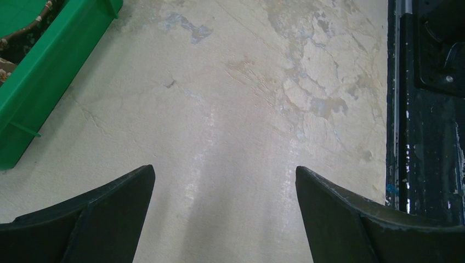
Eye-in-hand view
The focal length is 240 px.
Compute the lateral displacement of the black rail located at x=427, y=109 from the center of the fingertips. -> right by 0.249 m
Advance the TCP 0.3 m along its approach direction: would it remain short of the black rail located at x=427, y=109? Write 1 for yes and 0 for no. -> 0
